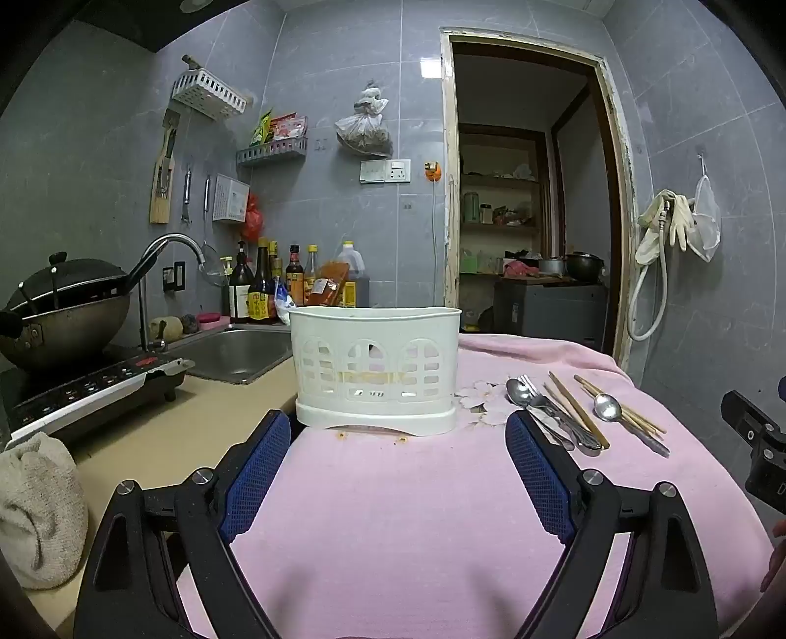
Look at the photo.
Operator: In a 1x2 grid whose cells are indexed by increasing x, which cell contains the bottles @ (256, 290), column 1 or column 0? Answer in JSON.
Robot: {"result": "column 0"}
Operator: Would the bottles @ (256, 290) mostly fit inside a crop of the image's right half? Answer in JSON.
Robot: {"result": "no"}
